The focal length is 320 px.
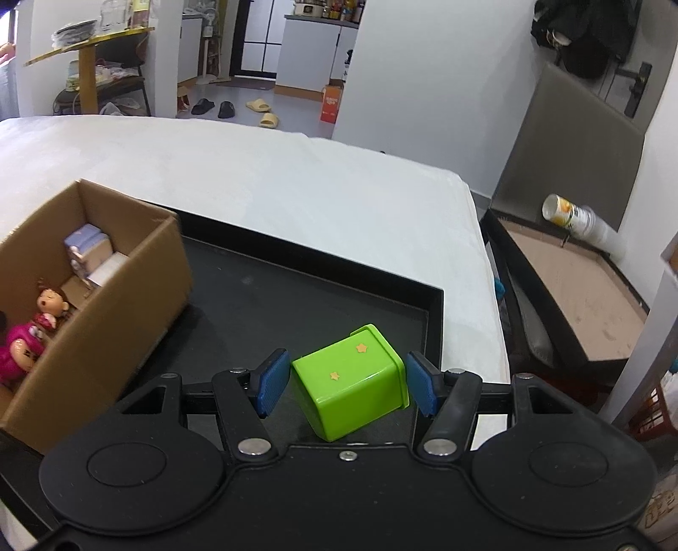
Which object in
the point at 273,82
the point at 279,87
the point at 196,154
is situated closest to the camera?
the point at 196,154

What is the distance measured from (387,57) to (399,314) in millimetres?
1374

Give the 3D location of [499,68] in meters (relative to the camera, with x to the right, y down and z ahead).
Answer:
(0.683, -0.962, 1.074)

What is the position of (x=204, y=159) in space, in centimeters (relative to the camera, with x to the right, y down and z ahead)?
(-25.1, -21.1, 48.0)

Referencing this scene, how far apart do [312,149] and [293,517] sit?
59.9cm

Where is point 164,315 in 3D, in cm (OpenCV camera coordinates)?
(-14.3, 2.7, 21.5)

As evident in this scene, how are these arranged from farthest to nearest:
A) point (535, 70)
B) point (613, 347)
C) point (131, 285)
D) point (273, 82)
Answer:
point (273, 82) > point (535, 70) > point (613, 347) > point (131, 285)

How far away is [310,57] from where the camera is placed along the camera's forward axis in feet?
6.885

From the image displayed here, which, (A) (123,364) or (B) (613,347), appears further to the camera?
(B) (613,347)

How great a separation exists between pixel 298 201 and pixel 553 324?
1.266 ft

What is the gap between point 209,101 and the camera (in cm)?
181.6

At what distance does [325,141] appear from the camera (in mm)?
603

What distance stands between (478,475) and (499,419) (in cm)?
23.6

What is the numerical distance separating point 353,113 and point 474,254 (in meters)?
1.300

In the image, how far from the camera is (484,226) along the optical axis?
536 millimetres

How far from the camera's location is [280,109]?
202.2 cm

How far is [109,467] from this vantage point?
0.040 metres

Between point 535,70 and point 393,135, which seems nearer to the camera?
point 535,70

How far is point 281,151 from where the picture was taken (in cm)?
54.3

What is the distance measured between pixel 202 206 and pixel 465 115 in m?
1.361

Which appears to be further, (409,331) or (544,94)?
(544,94)

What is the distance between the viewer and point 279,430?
0.701 feet

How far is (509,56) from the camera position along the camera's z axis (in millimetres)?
1017
